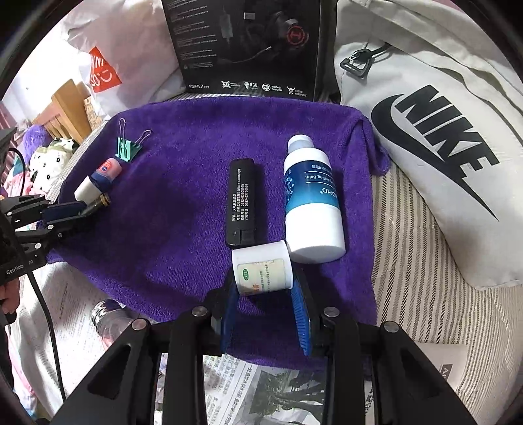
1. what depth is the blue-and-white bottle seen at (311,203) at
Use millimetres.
114 mm
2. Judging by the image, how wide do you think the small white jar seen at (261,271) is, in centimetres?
3.1 cm
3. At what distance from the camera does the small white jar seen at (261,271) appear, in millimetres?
103 mm
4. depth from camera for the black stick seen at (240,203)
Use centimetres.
14.5 cm
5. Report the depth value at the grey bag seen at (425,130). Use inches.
4.3 in
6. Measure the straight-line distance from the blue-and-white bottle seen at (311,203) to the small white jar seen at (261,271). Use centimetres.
4.8 cm
